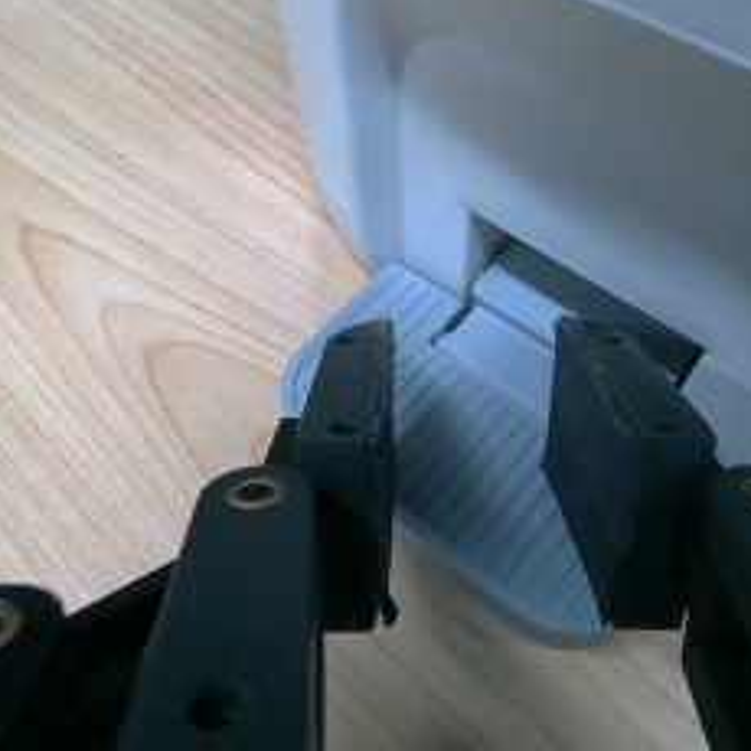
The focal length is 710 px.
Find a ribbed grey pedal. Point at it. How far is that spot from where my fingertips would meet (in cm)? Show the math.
Where the fingertips would meet: at (473, 400), depth ≈ 11.2 cm
Ribbed grey pedal: at (478, 504), depth ≈ 9.4 cm
Forward = object depth − fingertip depth = 9.4 − 11.2 = -1.8 cm
Right of the fingertips ≈ -0.1 cm
Down from the fingertips ≈ 1.3 cm
Distance = √(forward² + right² + down²) = √((-1.8)² + (-0.1)² + 1.3²) = 2.2 cm
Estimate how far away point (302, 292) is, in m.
0.143
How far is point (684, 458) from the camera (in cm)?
7.1
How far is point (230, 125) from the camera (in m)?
0.171
